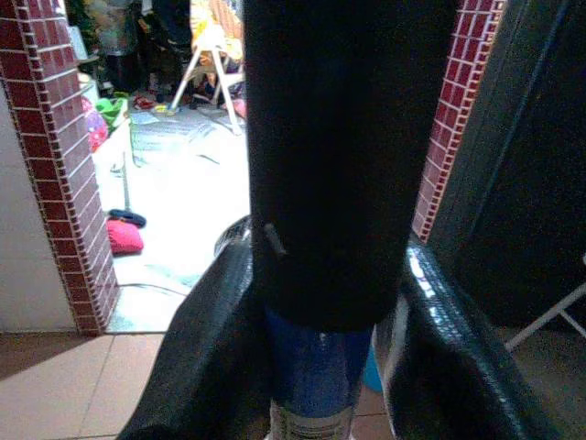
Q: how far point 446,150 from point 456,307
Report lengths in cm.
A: 91.0 centimetres.
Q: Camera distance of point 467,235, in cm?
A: 99.2 centimetres.
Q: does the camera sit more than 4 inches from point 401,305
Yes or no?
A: No.
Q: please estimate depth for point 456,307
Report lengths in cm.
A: 6.3 centimetres.
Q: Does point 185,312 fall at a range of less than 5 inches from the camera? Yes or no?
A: Yes.
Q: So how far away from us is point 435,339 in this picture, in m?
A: 0.059 metres.
